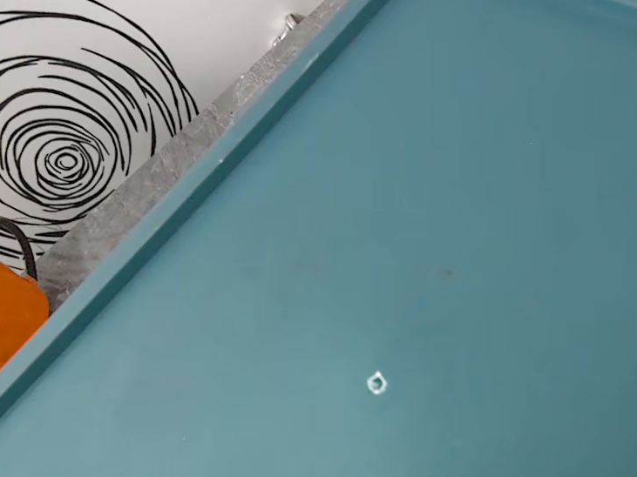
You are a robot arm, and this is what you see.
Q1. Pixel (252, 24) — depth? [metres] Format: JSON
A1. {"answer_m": 0.65}

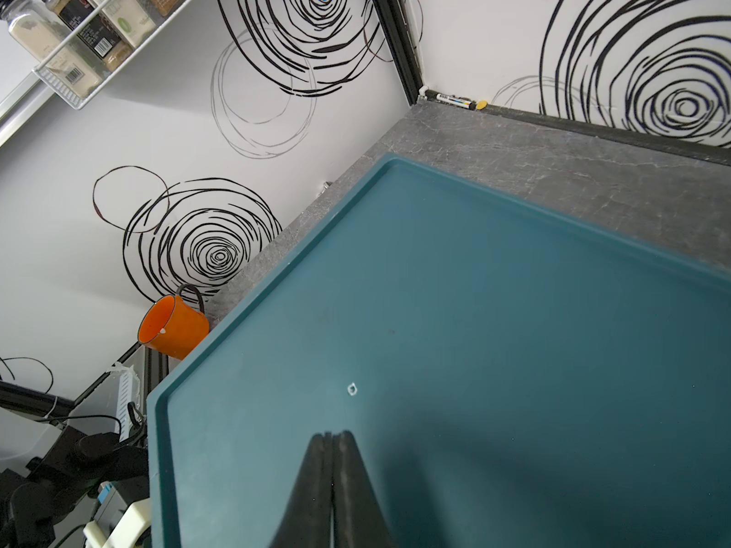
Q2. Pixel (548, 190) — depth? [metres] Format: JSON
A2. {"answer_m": 0.40}

